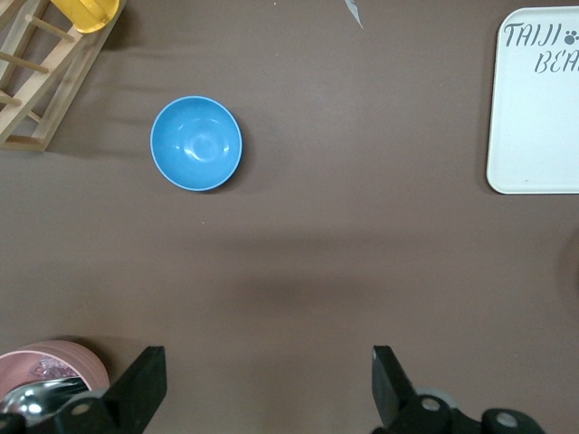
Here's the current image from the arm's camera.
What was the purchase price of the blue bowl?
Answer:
The photo cannot show this.
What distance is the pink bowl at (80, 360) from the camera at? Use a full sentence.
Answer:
The camera is separated from the pink bowl at (80, 360) by 0.556 m.
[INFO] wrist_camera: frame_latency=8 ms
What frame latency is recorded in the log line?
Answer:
8 ms
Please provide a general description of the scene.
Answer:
The photo looks down on a brownish-grey surface holding several household items, including a blue bowl, a wooden rack with a yellow item, a pink container and a white tray with lettering. A metallic, spoon-like object is by the pink container. Two black gripper fingers are visible along the lower edge.
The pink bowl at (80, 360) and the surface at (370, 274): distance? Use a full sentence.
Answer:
As the crow flies, the pink bowl at (80, 360) to the surface at (370, 274) is 0.487 m.
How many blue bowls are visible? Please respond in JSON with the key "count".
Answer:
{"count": 1}
